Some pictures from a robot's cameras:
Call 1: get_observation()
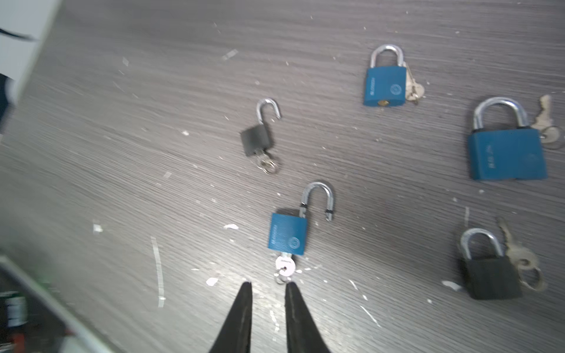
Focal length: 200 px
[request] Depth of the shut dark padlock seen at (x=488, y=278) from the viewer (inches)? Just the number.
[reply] 6.1
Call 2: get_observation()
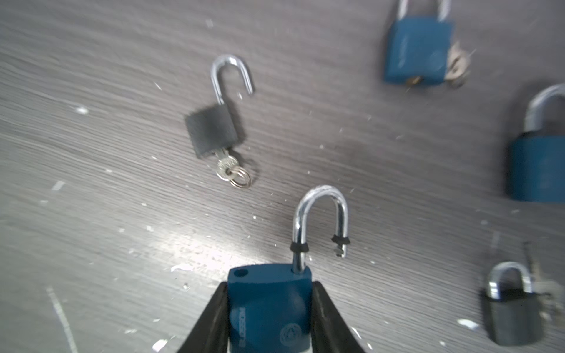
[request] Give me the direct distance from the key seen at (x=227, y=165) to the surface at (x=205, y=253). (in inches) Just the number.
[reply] 2.5
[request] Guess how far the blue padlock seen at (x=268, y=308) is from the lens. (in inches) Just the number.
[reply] 3.1
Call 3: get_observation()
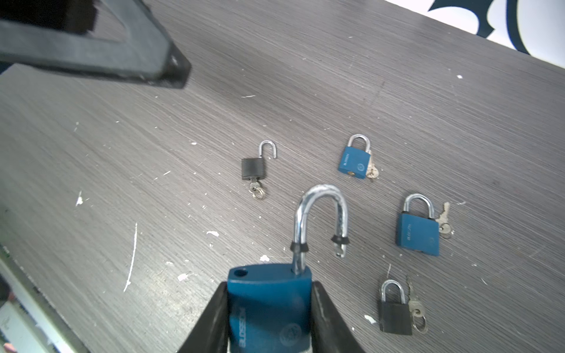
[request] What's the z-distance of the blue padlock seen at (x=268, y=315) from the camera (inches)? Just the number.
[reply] 3.2
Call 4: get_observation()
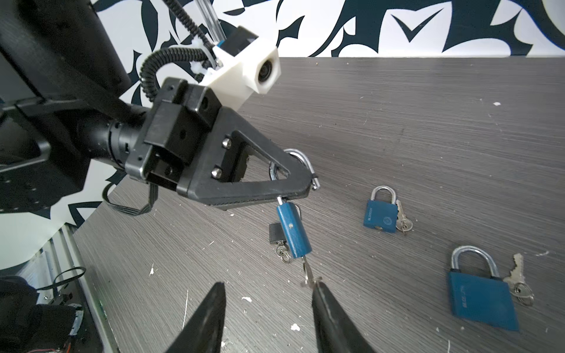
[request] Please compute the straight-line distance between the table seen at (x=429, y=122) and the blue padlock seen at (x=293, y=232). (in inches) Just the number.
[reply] 13.3
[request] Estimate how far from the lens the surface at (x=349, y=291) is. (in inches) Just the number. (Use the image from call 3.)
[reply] 9.4
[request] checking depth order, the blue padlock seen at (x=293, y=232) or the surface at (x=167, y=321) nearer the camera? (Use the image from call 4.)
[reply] blue padlock seen at (x=293, y=232)
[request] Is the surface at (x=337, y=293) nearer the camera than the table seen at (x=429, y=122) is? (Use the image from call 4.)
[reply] Yes.
